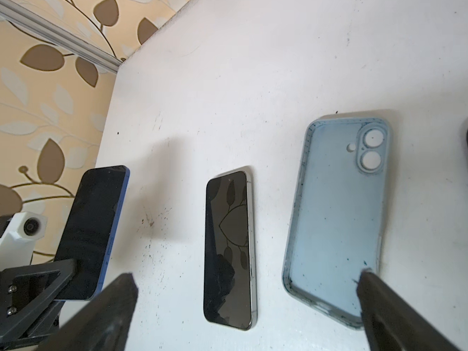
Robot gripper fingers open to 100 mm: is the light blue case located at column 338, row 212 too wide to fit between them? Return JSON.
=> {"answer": false}
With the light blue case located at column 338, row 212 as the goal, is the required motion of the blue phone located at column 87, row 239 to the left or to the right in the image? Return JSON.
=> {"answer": "right"}
